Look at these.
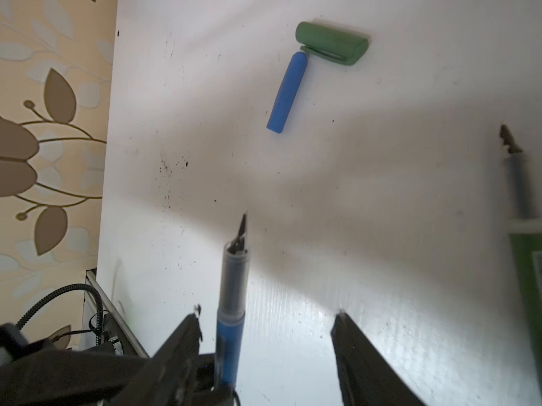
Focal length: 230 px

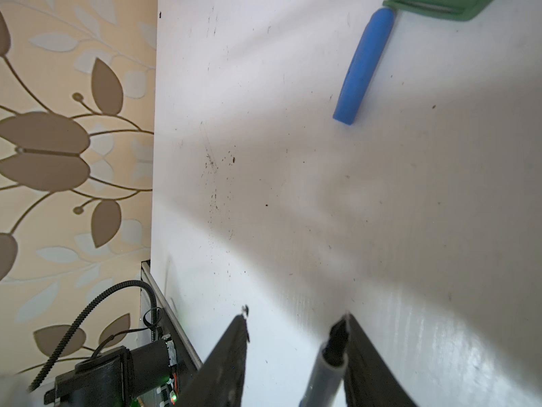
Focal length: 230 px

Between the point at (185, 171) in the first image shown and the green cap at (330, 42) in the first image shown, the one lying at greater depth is the point at (185, 171) in the first image shown.
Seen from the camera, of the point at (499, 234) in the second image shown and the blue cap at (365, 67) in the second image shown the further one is the blue cap at (365, 67) in the second image shown.
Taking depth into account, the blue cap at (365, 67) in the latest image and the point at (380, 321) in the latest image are 0.14 meters apart.
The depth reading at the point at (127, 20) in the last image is 0.56 meters.
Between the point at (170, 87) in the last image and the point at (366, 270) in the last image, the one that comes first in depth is the point at (366, 270) in the last image.
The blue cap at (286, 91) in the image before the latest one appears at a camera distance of 0.18 meters.
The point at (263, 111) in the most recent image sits 0.22 meters from the camera.
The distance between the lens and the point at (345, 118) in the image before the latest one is 0.16 meters.
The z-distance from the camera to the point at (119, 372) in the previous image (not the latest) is 0.10 meters.
